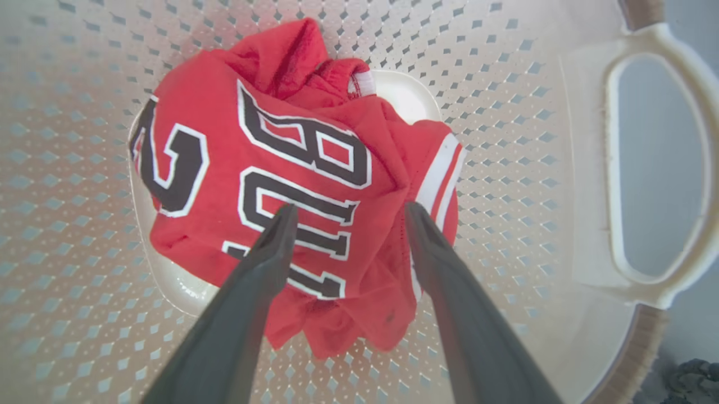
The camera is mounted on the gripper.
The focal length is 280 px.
Operator: Based on this photo, what's the distance between the basket at column 505, row 112 and the jersey at column 280, row 156?
A. 280 mm
B. 494 mm
C. 159 mm
Robot: C
Operator: Camera distance of the jersey at column 280, row 156?
A. 236 mm
B. 134 mm
Robot: B
Operator: What is the distance between the camera and the surface at column 407, row 166?
A. 105 mm
B. 339 mm
C. 155 mm
D. 230 mm
Robot: C
Operator: depth from camera for the surface at column 304, row 90
A. 186 mm
B. 529 mm
C. 313 mm
Robot: A
Operator: Which of the basket at column 505, row 112 and the surface at column 273, row 173 is at the front, depth-wise?
A. the surface at column 273, row 173
B. the basket at column 505, row 112
Robot: A
Operator: Give an estimate of the distance between the surface at column 58, row 204 and the surface at column 273, row 173.
A. 114 mm
B. 726 mm
C. 212 mm
D. 392 mm
Robot: A
